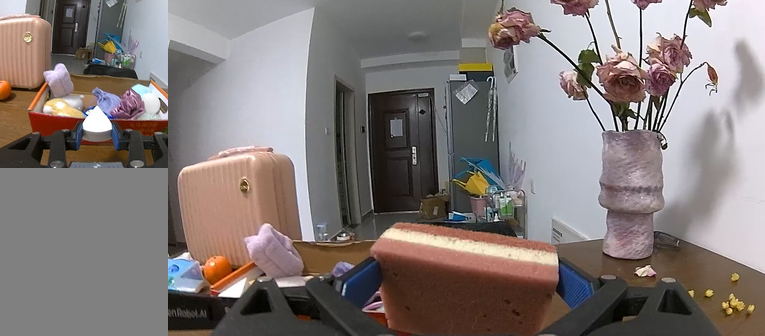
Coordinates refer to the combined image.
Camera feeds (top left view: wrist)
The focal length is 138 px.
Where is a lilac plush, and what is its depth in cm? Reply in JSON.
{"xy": [59, 82], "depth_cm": 28.5}
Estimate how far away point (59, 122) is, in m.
0.222
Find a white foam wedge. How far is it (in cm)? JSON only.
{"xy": [96, 124], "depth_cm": 14.1}
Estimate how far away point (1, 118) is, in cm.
27.8
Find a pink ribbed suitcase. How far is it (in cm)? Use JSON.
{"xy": [10, 54], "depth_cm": 35.5}
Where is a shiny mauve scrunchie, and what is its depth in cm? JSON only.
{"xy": [130, 105], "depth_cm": 26.6}
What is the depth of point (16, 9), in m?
1.929
